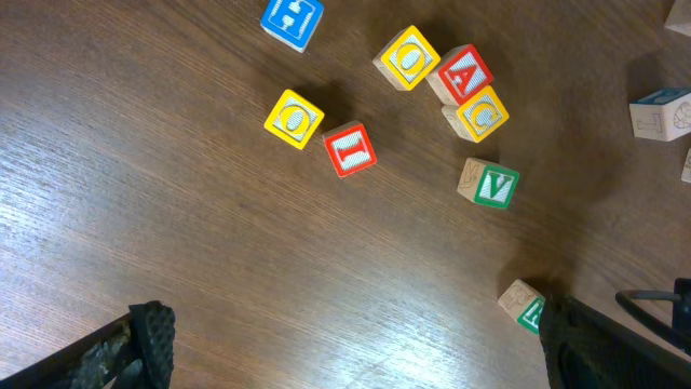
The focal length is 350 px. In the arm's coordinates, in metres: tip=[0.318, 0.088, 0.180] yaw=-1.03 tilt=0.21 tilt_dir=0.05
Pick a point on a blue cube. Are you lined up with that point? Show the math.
Blue cube: pixel (292, 17)
Spot straight below the gripper: (321, 174)
Gap right in the picture ≈ -0.018 m
Gap up in the picture ≈ 0.106 m
Picture right, in the arm's axes = (cos(yaw), sin(yaw)) = (cos(-1.03), sin(-1.03)) = (0.515, -0.857)
Picture up, in the arm's axes = (-sin(yaw), cos(yaw)) = (0.857, 0.515)
Move = gap right × picture right + gap up × picture up = -0.018 × (0.515, -0.857) + 0.106 × (0.857, 0.515) = (0.082, 0.070) m
Goal = tip + move = (0.318, 0.088) + (0.082, 0.070) = (0.400, 0.158) m
Distance to move = √(0.082² + 0.070²) = 0.108 m
Lined up (within 0.02 m)? 0.108 ≥ 0.02, so no
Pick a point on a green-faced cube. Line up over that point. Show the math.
Green-faced cube: pixel (488, 183)
Spot straight below the gripper: (321, 174)
Gap right in the picture ≈ 0.125 m
Gap up in the picture ≈ -0.002 m
Picture right, in the arm's axes = (cos(yaw), sin(yaw)) = (cos(-1.03), sin(-1.03)) = (0.515, -0.857)
Picture up, in the arm's axes = (-sin(yaw), cos(yaw)) = (0.857, 0.515)
Move = gap right × picture right + gap up × picture up = 0.125 × (0.515, -0.857) + (-0.002) × (0.857, 0.515) = (0.063, -0.108) m
Goal = tip + move = (0.318, 0.088) + (0.063, -0.108) = (0.381, -0.020) m
Distance to move = √(0.063² + (-0.108)²) = 0.125 m
Lined up before the move (within 0.02 m)? 0.125 ≥ 0.02, so no
